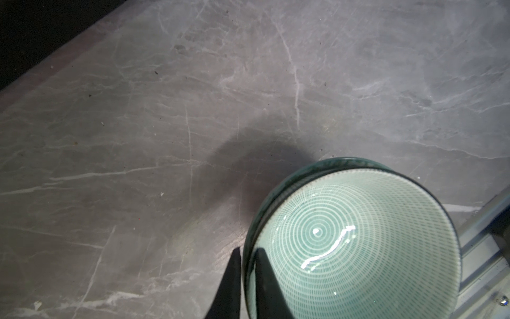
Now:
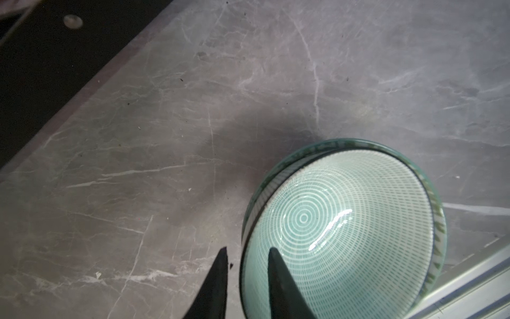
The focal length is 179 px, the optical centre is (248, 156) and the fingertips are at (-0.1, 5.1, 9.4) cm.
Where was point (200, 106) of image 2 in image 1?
[176, 102]
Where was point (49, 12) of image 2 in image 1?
out of view
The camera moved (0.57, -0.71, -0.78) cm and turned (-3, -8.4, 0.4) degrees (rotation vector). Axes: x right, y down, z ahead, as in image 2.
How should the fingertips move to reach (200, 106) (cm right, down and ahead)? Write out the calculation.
Match in image 1: (176, 102)
Lens distortion: small
Corrected for the turn = (176, 102) rotated by (3, 8.4, -0.4) degrees = (204, 95)
Parallax in y = 95 - 106 = -11 px
Pixels from centre = 95 - 156 = -61 px
Depth = (focal length * move down - pixels from centre * move ahead) / parallax = (179 * (-0.71) - (-61) * (-0.78)) / (-11) = (-127.09 - 47.58) / (-11) = -174.67 / (-11) = 15.9 cm
Right of the camera ≈ -4.3 cm
Down from the camera ≈ -4.1 cm
From the fingertips = (right, down, depth) - fingertips = (-4.3, -4.1, 15.9) - (-0.1, 5.1, 9.4) = (-4.2, -9.2, 6.5) cm
Between the fingers? no
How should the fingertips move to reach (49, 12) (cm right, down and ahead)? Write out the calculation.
Match in image 1: out of view, so can't triangulate
Estimated depth ≈ 8.9 cm
Right of the camera ≈ -10.0 cm
Down from the camera ≈ -6.8 cm
From the fingertips = (right, down, depth) - fingertips = (-10.0, -6.8, 8.9) - (-0.1, 5.1, 9.4) = (-9.9, -11.9, -0.5) cm
Between the fingers? no
